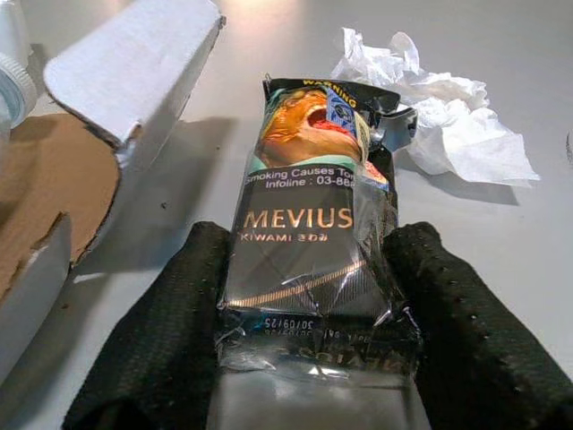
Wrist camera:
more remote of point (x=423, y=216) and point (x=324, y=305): Point (x=423, y=216)
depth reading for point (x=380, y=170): 0.12 metres
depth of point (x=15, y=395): 0.08 metres
